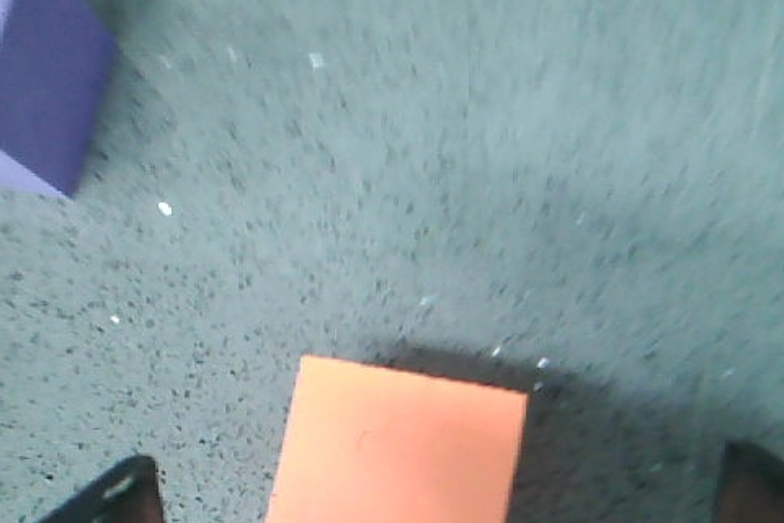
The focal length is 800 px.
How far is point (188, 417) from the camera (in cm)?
26.4
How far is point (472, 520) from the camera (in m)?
0.20
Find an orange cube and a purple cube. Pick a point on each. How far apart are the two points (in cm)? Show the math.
Orange cube: at (397, 463), depth ≈ 19.9 cm
Purple cube: at (15, 51), depth ≈ 23.3 cm
Gap across the image ≈ 15.8 cm
Depth gap = 23.3 - 19.9 = 3.4 cm
Distance = √(gap across the image² + depth gap²) = √(15.8² + 3.4²) = 16.2 cm
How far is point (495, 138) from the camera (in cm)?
28.3
